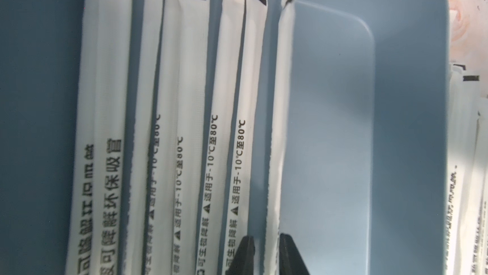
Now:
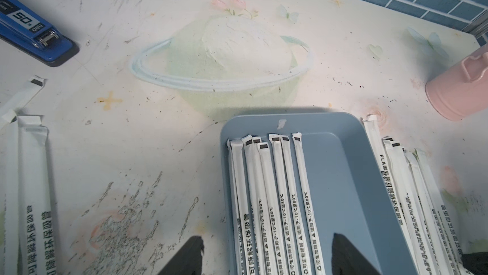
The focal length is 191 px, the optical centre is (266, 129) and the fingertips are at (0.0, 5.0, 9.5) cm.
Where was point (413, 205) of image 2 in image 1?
[458, 187]
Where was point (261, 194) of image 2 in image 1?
[162, 102]
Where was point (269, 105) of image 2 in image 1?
out of view
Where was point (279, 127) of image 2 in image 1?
out of view
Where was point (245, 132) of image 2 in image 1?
out of view
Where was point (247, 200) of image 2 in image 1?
[124, 108]
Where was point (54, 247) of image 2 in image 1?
out of view
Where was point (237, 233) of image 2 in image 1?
[81, 176]
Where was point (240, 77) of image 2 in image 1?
out of view
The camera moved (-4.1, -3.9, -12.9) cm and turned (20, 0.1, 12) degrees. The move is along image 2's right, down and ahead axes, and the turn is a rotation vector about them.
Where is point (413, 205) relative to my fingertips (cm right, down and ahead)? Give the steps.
Match in image 1: (458, 187)
Lens distortion: small
Corrected for the turn = (458, 187) rotated by (-20, -0.1, -12) degrees = (502, 219)
Disparity in x = 502 − 413 = 89 px
Pixels from centre = 502 − 266 = 236 px
Depth = (focal length × move right − pixels from centre × move ahead) ÷ disparity = (191 × (-4.1) − 236 × (-12.9)) ÷ 89 = (-783.1 − (-3044.4)) ÷ 89 = 2261.3 ÷ 89 = 25.4 cm
Right of the camera ≈ 19.7 cm
Down from the camera ≈ 9.5 cm
From the fingertips = (right, down, depth) − fingertips = (19.7, 9.5, 25.4) − (0.0, 5.0, 9.5) = (19.7, 4.5, 15.9) cm
Would closing now pinch that exact spot? no
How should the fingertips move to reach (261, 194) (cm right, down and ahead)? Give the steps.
Match in image 1: (162, 102)
Lens distortion: small
Corrected for the turn = (162, 102) rotated by (-20, -0.1, -12) degrees = (162, 192)
Disparity in x = 162 − 261 = -99 px
Pixels from centre = 162 − 266 = -104 px
Depth = (focal length × move right − pixels from centre × move ahead) ÷ disparity = (191 × (-4.1) − (-104) × (-12.9)) ÷ (-99) = (-783.1 − 1341.6) ÷ (-99) = -2124.7 ÷ (-99) = 21.5 cm
Right of the camera ≈ -0.6 cm
Down from the camera ≈ 6.8 cm
From the fingertips = (right, down, depth) − fingertips = (-0.6, 6.8, 21.5) − (0.0, 5.0, 9.5) = (-0.6, 1.8, 12.0) cm
Would closing now pinch that exact spot? no
